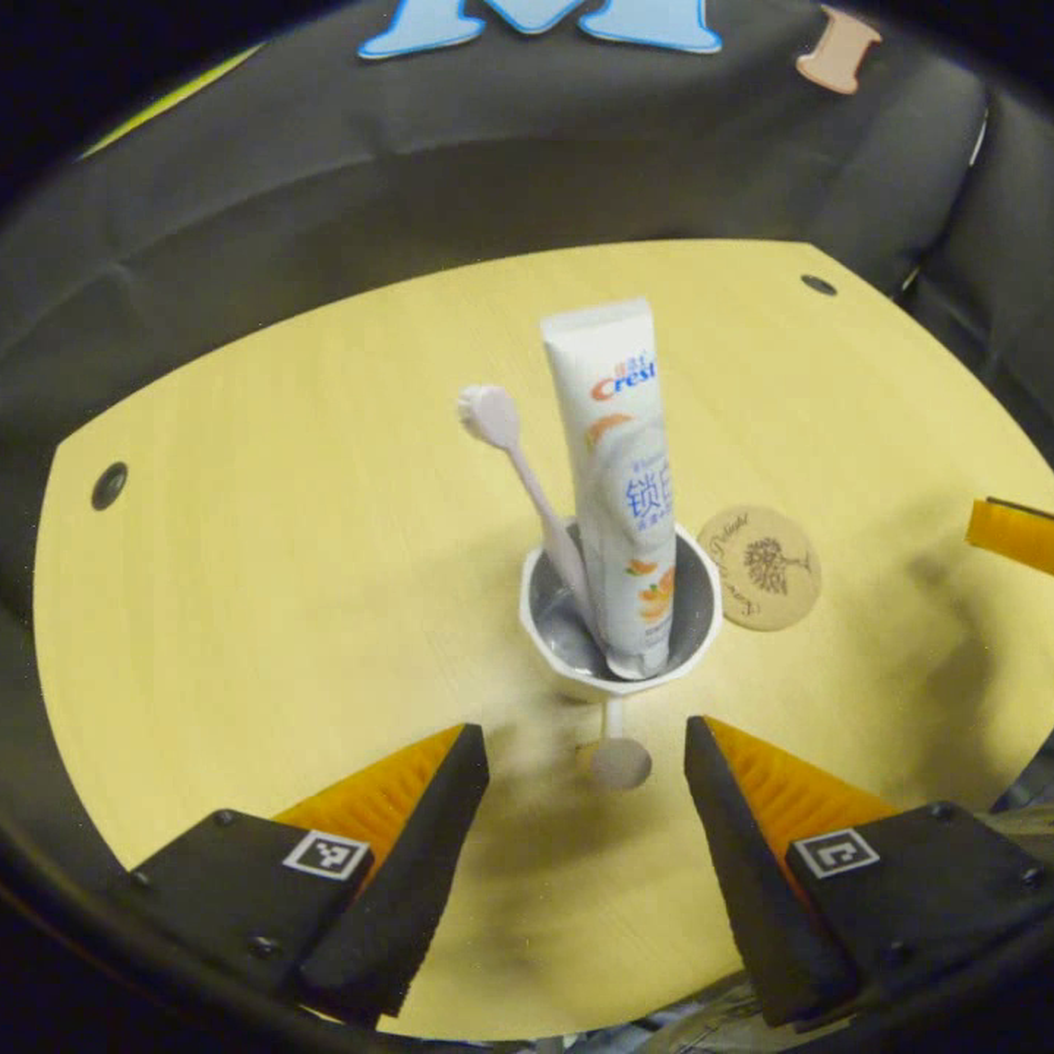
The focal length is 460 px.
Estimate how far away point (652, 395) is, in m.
0.130
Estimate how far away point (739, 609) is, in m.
0.276
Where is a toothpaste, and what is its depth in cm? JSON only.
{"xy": [597, 341], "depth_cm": 11.7}
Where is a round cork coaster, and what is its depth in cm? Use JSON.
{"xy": [754, 539], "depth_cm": 29.9}
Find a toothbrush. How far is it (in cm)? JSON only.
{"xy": [488, 412], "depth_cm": 12.9}
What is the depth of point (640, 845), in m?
0.208
